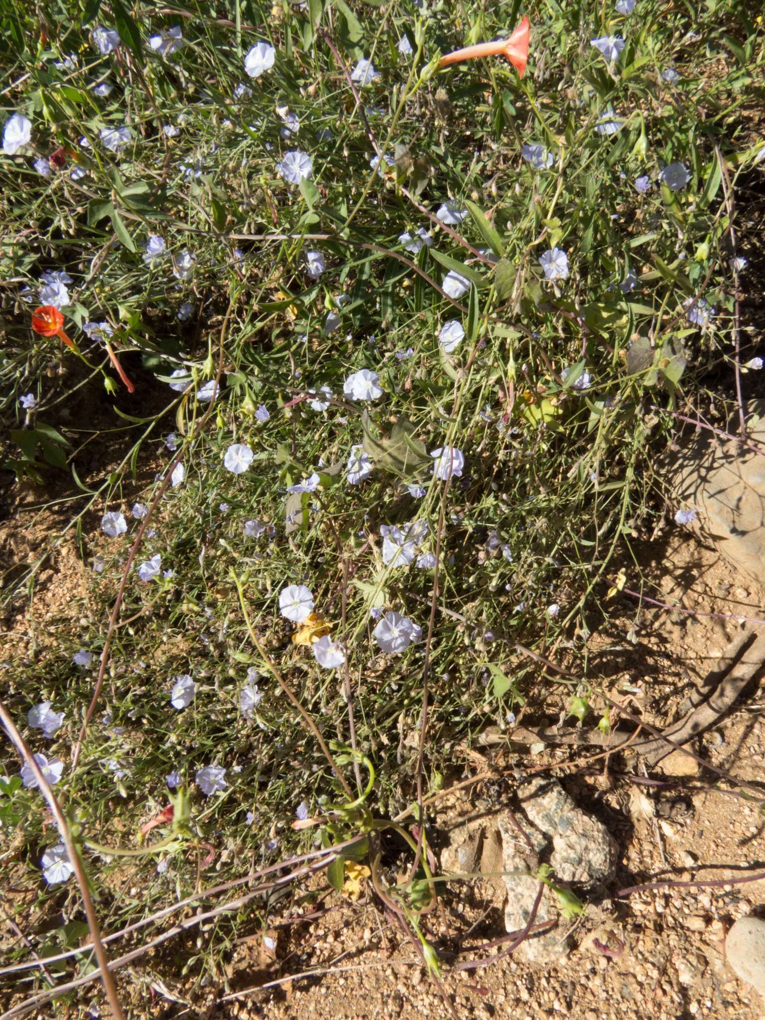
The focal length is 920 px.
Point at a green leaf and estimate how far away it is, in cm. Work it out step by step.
Location: (396, 449)
Edges: (361, 426), (424, 466)
Apparent size = sqrt((424 - 361)^2 + (466 - 426)^2) = 75 px
True size ≈ 4.2 cm
Distance from the camera = focal length * true size / apparent size = 920 * 4.2 / 75 = 51.5 cm
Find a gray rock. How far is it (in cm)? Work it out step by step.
Location: (566, 860)
Edges: (536, 962), (558, 782)
Apparent size = sqrt((558 - 536)^2 + (962 - 782)^2) = 181 px
True size ≈ 10.4 cm
Distance from the camera = focal length * true size / apparent size = 920 * 10.4 / 181 = 52.9 cm
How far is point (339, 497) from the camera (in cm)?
56.5
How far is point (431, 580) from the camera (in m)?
0.560
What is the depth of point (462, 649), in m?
0.563
